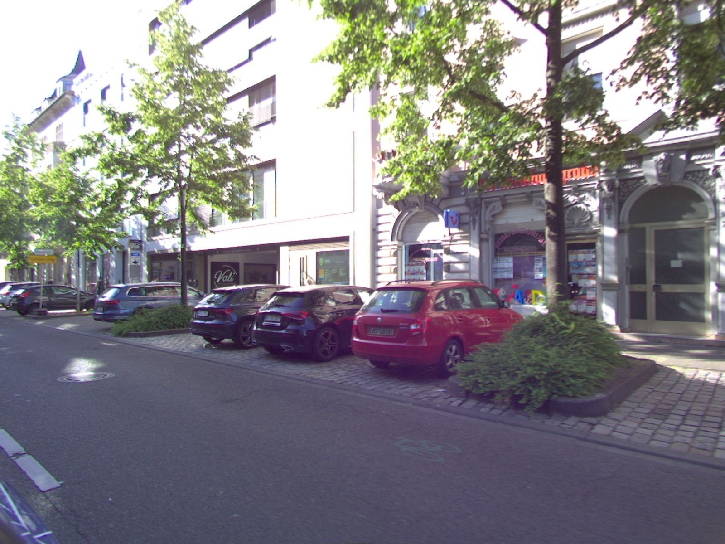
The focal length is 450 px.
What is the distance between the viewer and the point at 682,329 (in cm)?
1011

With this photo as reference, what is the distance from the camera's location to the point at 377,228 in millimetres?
15663

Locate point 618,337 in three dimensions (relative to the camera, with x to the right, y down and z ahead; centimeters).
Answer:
(350, 86, 615)

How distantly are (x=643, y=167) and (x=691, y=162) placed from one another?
897 millimetres

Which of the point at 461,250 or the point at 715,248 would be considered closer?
the point at 715,248

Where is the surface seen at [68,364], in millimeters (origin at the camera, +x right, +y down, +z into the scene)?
(-5509, 1688, 8497)

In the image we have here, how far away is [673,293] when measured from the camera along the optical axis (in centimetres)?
1021

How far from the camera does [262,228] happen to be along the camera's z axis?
19.8m

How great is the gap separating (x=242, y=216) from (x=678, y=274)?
1284 cm

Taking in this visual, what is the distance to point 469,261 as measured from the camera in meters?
13.3

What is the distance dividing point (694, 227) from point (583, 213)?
233 cm

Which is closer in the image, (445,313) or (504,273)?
(445,313)

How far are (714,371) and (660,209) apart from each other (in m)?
4.57

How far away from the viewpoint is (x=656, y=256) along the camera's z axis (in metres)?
10.4

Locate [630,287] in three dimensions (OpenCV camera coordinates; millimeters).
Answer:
(6371, 350, 10728)

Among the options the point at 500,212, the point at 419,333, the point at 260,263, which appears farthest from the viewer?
the point at 260,263

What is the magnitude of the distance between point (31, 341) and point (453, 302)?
1215cm

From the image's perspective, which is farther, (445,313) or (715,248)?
(715,248)

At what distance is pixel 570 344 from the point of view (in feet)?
19.6

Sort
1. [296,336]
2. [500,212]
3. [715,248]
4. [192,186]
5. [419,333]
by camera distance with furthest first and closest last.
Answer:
[192,186]
[500,212]
[715,248]
[296,336]
[419,333]

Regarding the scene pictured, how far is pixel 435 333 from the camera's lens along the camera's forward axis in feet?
22.0

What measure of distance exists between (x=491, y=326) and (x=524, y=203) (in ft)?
19.3

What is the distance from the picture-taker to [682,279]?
10.2m
